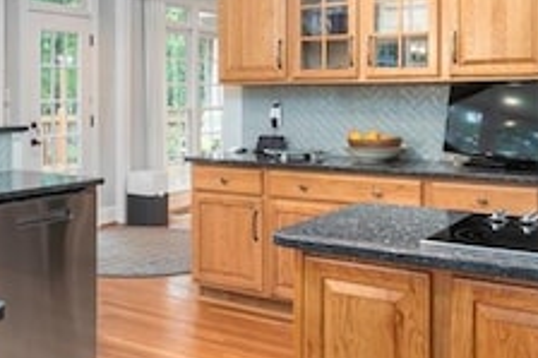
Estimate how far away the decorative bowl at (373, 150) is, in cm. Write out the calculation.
Endpoints: (349, 154), (406, 150)
Physical size ≈ 33.7 cm
Size in pixels = sqrt((406 - 349)^2 + (154 - 150)^2) = 57 px
Focal length ≈ 710 px
Depth = focal length * physical size / size in pixels = 710 * 33.7 / 57 = 419.8 cm
